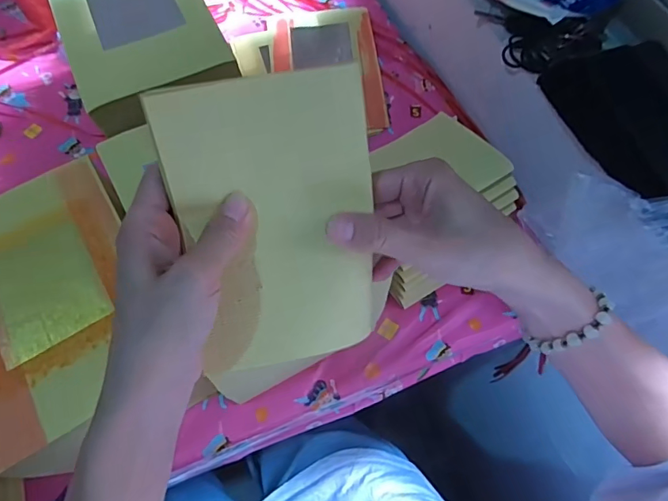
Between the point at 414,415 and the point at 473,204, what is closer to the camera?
the point at 473,204

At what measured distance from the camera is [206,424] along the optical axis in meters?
0.447

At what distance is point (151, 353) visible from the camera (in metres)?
0.207

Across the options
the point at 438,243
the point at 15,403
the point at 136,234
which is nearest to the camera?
the point at 136,234

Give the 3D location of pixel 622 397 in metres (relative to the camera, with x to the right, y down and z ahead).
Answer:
(0.189, 0.096, 0.306)

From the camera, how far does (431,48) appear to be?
65.1 cm

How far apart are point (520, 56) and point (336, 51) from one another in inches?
11.01

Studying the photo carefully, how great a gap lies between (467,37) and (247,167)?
44.8 centimetres

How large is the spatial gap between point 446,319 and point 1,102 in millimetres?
648

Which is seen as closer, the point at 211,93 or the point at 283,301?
the point at 211,93

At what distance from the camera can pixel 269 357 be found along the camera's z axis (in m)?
0.261

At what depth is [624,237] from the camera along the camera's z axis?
1.321ft

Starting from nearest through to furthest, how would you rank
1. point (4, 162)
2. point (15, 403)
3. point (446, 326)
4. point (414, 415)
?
point (15, 403), point (446, 326), point (4, 162), point (414, 415)

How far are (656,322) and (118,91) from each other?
0.556 m

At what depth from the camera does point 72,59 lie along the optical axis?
44.6 cm

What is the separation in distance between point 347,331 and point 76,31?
446mm

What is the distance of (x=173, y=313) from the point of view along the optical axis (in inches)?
8.25

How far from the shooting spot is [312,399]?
466 mm

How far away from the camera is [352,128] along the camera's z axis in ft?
0.834

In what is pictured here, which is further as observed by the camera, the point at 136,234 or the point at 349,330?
the point at 349,330

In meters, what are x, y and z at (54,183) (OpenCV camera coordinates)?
(-0.260, -0.062, 0.406)

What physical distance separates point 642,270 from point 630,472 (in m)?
0.173

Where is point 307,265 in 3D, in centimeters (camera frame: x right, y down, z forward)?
(-1.6, 0.8, 26.8)
